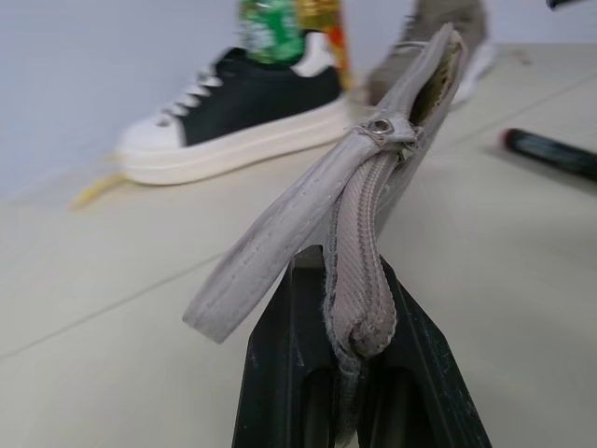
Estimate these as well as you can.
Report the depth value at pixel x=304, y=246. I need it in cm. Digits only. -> 7.8
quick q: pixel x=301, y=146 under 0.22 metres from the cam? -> no
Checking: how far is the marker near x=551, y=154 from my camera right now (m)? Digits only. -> 0.266
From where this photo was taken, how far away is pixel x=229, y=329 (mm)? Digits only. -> 70
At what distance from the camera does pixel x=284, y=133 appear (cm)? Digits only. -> 37.2
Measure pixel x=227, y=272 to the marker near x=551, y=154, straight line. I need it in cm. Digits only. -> 28.6
